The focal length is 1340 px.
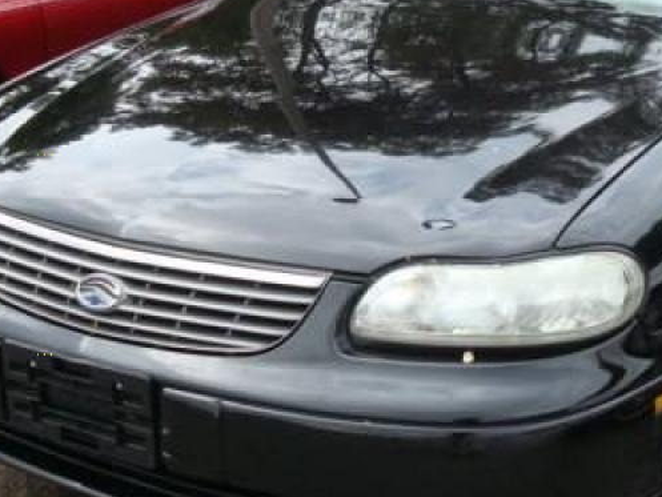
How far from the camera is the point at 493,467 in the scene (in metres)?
2.19

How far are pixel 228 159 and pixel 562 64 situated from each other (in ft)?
2.62

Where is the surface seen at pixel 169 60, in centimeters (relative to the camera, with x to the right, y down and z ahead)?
(-38, -45, 322)

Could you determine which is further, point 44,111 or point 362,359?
point 44,111

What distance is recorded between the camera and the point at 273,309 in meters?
2.34

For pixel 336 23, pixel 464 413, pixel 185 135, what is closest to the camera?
pixel 464 413

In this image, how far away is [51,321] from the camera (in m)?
2.51

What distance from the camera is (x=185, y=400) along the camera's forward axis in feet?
7.65

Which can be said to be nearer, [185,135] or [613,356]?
[613,356]

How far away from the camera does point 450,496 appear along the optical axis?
223 cm

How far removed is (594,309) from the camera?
2.26 m

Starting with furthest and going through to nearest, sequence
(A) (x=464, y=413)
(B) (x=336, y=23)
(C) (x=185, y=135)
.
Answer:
(B) (x=336, y=23)
(C) (x=185, y=135)
(A) (x=464, y=413)

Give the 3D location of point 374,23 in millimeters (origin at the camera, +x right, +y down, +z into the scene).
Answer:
(107, -553, 3277)

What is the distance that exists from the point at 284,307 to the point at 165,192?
1.19 ft

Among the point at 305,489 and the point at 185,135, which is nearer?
the point at 305,489

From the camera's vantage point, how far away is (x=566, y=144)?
253cm

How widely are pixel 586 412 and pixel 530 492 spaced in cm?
16

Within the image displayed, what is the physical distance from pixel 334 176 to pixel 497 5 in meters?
1.01

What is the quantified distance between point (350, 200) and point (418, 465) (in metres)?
0.50

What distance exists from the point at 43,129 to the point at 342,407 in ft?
3.49

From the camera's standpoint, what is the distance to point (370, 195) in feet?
7.96

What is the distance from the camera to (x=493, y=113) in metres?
2.69

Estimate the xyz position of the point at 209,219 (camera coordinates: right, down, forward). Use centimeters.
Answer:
(-22, -5, 243)
